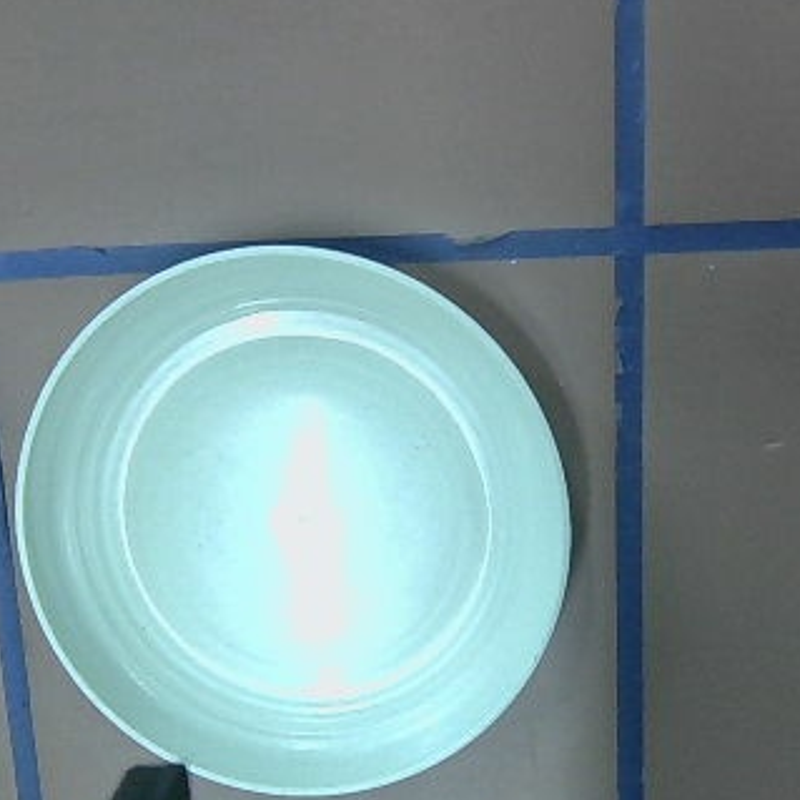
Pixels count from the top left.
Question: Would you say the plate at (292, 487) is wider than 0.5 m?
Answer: no

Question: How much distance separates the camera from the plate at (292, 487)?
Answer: 16.8 in

